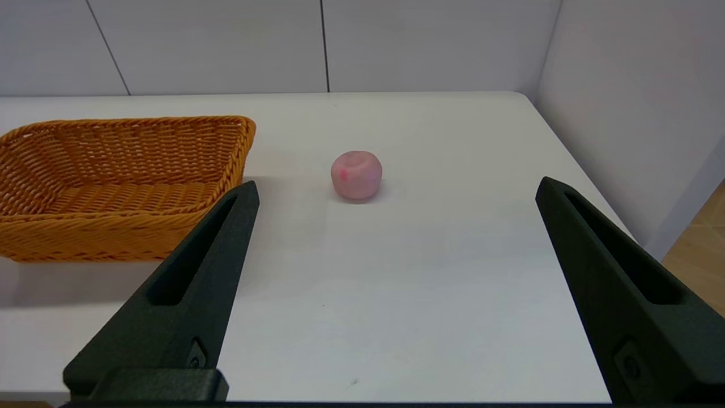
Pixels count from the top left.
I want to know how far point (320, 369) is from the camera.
27.7 centimetres
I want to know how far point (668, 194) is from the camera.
37.9 centimetres
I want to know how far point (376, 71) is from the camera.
66.8 centimetres
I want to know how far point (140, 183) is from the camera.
46.4 centimetres
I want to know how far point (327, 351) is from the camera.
28.9 centimetres
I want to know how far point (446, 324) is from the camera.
30.3 centimetres
